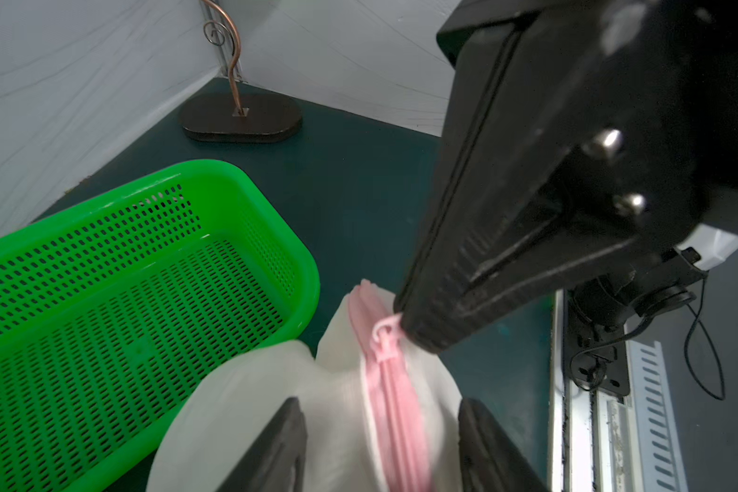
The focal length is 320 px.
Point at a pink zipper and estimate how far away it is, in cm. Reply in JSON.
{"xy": [393, 401], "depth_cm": 8.5}
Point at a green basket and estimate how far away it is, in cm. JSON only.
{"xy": [92, 313], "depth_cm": 36.7}
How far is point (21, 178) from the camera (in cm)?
44.1
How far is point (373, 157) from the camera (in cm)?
56.1
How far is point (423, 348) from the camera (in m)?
0.09
